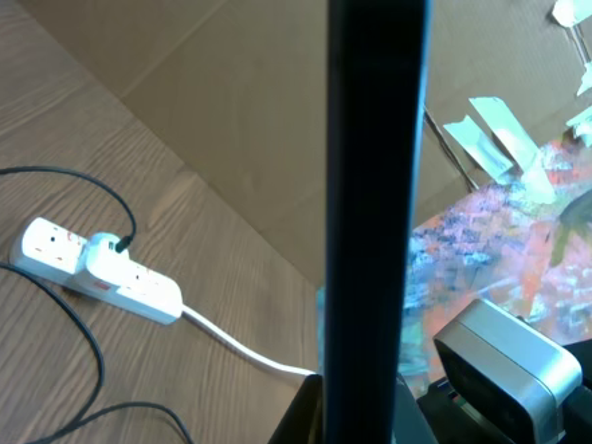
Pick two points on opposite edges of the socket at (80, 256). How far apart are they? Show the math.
True span ≈ 20.3 cm
Edges: (21, 234), (180, 295)
Span in the image = sqrt((180 - 21)^2 + (295 - 234)^2) = 170 px
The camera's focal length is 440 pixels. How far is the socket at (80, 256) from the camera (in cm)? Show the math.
Depth = focal length * true span / span in the image = 440 * 20.3 / 170 = 52.5 cm
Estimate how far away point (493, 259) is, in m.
1.118
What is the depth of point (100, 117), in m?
0.729
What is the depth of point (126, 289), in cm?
52.9
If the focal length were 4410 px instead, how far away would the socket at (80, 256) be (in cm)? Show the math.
Depth = focal length * true span / span in the image = 4410 * 20.3 / 170 = 526.6 cm
